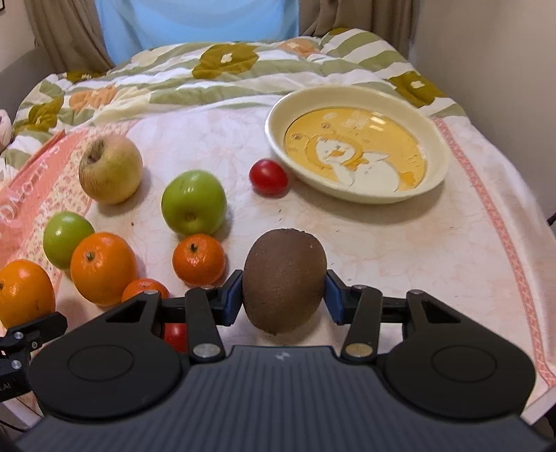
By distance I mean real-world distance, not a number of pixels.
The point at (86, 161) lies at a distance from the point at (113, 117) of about 674 millimetres.
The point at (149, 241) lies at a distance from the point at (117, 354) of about 179 millimetres.
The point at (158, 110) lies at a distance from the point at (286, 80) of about 409 millimetres.
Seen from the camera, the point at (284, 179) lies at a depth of 229 millimetres.
